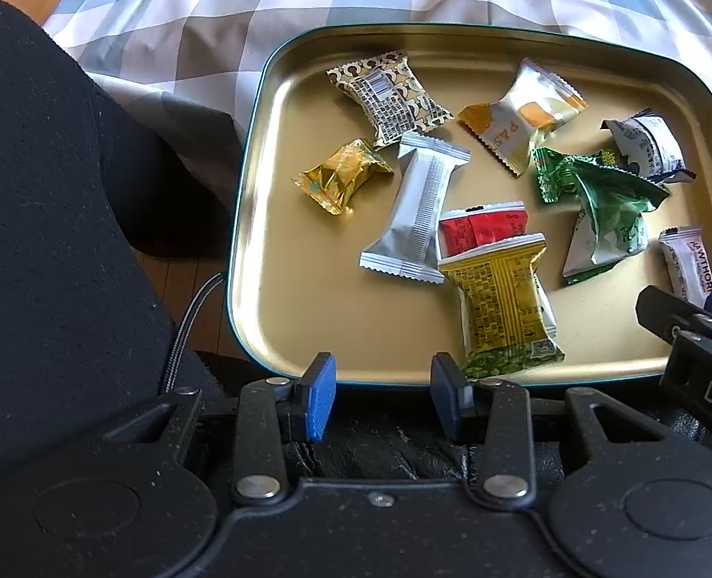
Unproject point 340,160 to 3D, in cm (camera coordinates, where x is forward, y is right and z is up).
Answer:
(21.1, -0.9, 6.7)

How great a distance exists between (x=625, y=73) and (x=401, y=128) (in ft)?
0.56

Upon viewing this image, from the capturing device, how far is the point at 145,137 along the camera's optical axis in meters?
0.25

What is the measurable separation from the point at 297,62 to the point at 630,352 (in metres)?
0.27

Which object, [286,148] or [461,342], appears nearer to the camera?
[461,342]

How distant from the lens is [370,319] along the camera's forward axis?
0.681ft

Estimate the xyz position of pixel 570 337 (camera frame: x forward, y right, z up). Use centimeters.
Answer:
(20.2, 11.4, -2.7)

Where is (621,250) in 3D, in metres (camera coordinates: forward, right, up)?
(0.185, 0.137, 0.018)

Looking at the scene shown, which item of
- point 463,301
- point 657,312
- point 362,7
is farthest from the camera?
point 362,7

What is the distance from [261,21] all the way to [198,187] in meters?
0.15

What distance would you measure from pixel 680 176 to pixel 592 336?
0.12m

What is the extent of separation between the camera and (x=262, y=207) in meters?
0.22

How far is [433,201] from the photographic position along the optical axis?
196 mm

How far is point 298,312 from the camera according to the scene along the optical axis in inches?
8.26

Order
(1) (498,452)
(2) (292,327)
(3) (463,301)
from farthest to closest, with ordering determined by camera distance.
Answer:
1. (2) (292,327)
2. (3) (463,301)
3. (1) (498,452)

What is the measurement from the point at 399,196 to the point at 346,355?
82 millimetres

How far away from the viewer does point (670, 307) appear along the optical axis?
5.23 inches

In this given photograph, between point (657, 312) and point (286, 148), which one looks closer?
point (657, 312)

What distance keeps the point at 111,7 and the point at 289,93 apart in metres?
0.28

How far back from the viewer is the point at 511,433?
7.2 centimetres

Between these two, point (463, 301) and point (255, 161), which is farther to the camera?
point (255, 161)

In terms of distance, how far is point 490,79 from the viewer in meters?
0.23

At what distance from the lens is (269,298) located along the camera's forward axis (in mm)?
210
